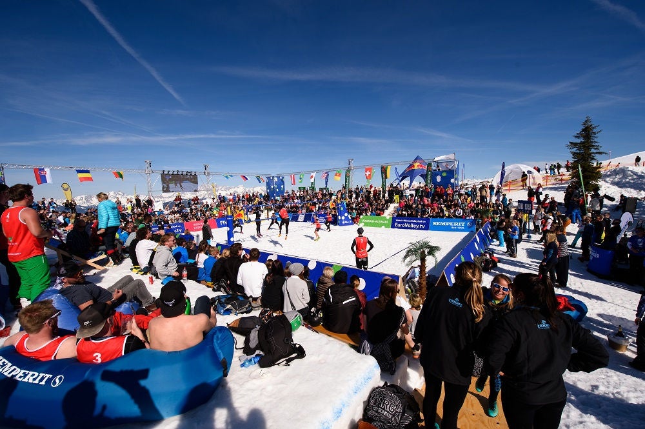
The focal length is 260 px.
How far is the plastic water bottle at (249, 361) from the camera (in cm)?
358.8
